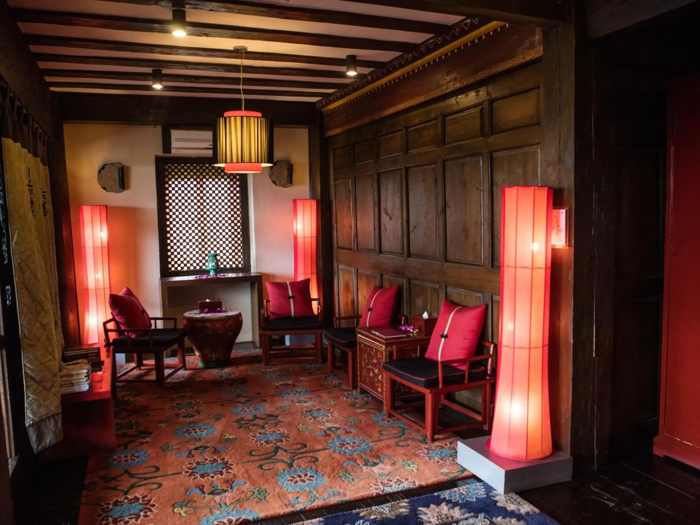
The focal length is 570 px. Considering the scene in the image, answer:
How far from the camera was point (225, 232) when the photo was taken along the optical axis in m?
7.29

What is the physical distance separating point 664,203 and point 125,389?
4.79m

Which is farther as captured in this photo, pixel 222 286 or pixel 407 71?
pixel 222 286

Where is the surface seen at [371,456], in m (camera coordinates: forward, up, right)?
(3.68, -1.26, 0.14)

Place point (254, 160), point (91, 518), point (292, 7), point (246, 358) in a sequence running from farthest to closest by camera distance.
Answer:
1. point (246, 358)
2. point (254, 160)
3. point (292, 7)
4. point (91, 518)

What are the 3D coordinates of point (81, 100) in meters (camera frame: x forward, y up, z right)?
(5.85, 1.65, -2.74)

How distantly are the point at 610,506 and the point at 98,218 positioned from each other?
554cm

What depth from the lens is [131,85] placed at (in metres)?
5.59

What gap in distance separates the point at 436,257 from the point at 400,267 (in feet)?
1.99

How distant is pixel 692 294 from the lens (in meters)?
3.39

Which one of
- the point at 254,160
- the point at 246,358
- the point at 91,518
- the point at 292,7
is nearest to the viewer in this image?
the point at 91,518

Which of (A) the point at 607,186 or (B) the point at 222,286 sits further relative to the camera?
(B) the point at 222,286

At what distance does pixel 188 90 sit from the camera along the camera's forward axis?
19.0ft

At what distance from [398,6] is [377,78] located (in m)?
2.38

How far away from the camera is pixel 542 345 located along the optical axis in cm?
320

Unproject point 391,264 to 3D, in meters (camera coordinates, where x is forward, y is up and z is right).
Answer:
(5.41, -0.02, 0.40)

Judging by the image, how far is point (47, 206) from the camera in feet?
14.3

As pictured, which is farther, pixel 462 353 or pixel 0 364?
pixel 462 353

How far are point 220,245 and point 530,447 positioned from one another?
5.02 metres

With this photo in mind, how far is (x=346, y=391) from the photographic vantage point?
16.8 ft

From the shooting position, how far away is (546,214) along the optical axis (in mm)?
3158

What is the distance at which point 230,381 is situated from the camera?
5571mm

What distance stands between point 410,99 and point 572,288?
7.64 feet
